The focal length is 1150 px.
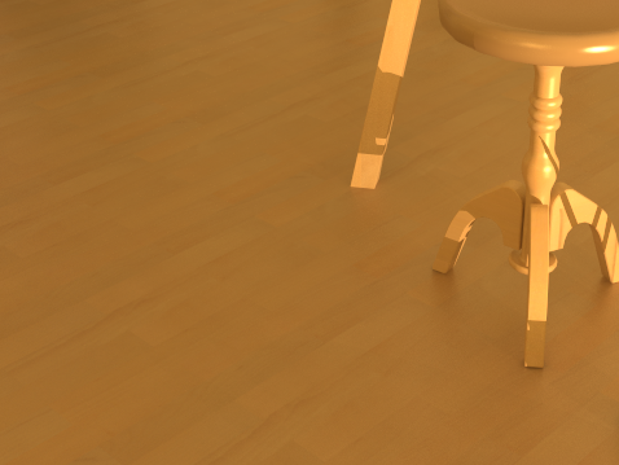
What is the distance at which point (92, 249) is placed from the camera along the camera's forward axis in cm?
216

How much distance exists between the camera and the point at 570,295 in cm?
200

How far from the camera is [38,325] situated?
6.40ft

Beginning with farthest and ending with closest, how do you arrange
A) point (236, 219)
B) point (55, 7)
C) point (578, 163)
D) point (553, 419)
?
1. point (55, 7)
2. point (578, 163)
3. point (236, 219)
4. point (553, 419)

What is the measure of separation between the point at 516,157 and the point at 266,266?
2.19ft

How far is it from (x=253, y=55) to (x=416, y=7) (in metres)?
0.86

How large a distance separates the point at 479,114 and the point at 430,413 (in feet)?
3.52

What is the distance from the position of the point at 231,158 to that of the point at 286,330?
643 mm

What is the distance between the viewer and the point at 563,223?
6.27 feet

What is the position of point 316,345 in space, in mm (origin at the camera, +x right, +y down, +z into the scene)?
(12, 182, 1889)

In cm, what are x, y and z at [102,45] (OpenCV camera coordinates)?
(-55, -50, 304)

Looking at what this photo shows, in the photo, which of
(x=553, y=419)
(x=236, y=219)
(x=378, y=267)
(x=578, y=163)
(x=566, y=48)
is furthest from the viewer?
(x=578, y=163)

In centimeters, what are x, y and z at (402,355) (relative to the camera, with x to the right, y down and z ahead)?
(15, 20, 186)

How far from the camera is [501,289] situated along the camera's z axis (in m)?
2.02

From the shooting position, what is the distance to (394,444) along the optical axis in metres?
1.68

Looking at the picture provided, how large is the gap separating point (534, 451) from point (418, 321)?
13.7 inches

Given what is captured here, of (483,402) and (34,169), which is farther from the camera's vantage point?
(34,169)

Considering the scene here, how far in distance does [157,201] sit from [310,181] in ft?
1.03

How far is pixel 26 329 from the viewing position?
6.37 ft

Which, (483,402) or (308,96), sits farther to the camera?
(308,96)

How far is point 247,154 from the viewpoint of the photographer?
2481mm

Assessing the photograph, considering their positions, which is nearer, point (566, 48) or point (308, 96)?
point (566, 48)

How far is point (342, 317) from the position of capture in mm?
1954
